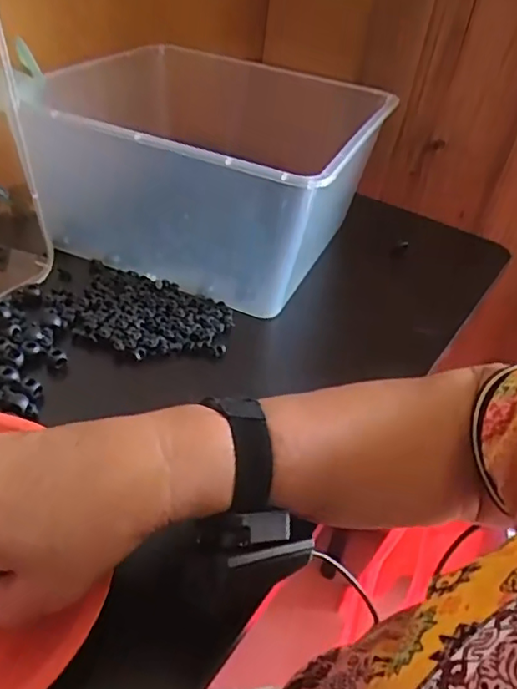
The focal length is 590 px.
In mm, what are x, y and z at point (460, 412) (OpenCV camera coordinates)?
(109, 37, 321)

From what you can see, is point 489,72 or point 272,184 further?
point 489,72

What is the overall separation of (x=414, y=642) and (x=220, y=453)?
0.364 feet

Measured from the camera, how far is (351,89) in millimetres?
649

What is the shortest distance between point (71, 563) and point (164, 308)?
28.7cm

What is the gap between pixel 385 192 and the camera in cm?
81.1

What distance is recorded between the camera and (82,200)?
0.525 metres

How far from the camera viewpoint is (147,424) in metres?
0.276

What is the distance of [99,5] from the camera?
2.279 ft

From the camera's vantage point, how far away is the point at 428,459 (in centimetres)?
31.7

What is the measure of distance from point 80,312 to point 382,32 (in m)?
0.556

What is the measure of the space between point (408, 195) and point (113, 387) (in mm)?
538

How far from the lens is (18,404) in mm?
389

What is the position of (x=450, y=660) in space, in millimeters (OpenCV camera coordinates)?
(62, 102, 191)

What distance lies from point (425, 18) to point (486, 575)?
0.694 meters

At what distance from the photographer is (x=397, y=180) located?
79.2 cm

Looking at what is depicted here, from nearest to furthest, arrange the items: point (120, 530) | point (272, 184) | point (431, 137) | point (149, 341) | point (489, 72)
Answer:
point (120, 530) < point (272, 184) < point (149, 341) < point (431, 137) < point (489, 72)

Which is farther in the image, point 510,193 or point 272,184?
point 510,193

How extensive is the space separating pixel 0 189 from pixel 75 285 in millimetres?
146

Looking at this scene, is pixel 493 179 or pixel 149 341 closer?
pixel 149 341

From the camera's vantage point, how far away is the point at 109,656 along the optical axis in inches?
11.65

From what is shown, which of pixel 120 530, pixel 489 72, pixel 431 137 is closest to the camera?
pixel 120 530

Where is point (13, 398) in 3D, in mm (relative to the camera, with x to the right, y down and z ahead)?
(-167, 37, 398)
